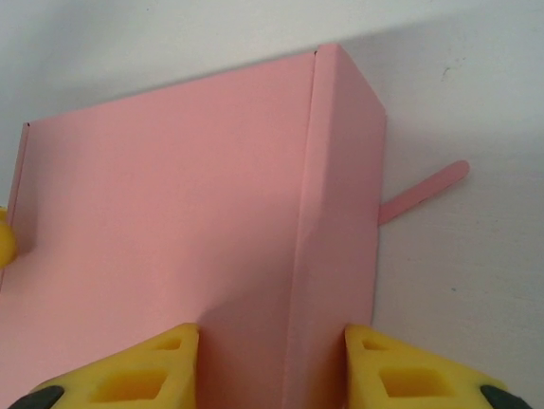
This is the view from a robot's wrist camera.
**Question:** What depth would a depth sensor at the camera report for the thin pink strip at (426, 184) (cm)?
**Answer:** 10.7 centimetres

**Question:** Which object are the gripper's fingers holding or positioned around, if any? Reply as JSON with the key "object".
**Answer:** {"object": "pink box"}

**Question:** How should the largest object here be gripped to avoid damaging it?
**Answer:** Gently, without crushing its sides.

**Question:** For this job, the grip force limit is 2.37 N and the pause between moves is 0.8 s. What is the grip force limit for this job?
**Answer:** The grip force limit is 2.37 N.

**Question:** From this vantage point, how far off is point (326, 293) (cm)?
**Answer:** 8.3 centimetres

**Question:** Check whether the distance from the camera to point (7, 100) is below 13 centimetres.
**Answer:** no

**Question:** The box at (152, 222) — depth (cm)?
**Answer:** 10.5 centimetres

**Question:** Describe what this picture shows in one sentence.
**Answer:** A pink box sits on a white surface with a thin pink stick poking out beside it, while yellow gripper fingers reach in from the bottom edge.

